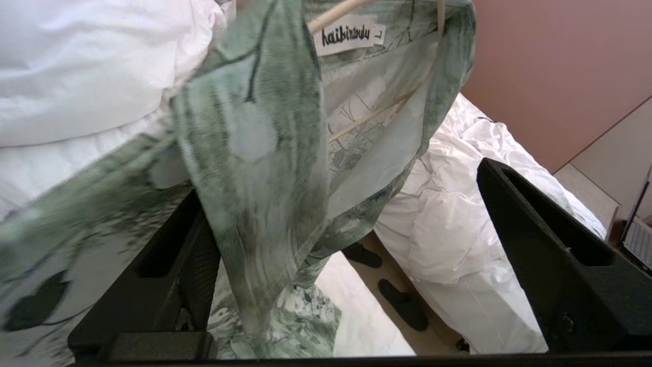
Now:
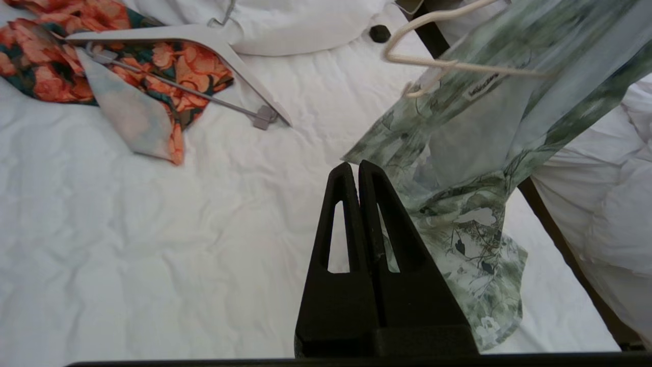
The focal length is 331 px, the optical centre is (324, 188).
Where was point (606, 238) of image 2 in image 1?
[421, 260]
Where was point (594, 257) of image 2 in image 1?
[418, 277]
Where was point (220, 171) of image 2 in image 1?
out of view
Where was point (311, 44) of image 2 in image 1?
[90, 126]
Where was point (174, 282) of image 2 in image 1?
out of view
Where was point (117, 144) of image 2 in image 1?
out of view
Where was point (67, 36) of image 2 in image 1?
out of view
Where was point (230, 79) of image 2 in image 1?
out of view
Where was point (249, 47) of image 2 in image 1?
out of view
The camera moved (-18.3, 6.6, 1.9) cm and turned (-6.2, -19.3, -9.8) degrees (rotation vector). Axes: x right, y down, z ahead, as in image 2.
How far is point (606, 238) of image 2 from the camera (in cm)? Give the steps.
In image 1: (421, 260)
Lens distortion: too large to triangulate
Estimated depth: about 93.7 cm
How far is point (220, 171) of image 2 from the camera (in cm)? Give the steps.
In image 1: out of view, so can't triangulate
Estimated depth: about 59.0 cm
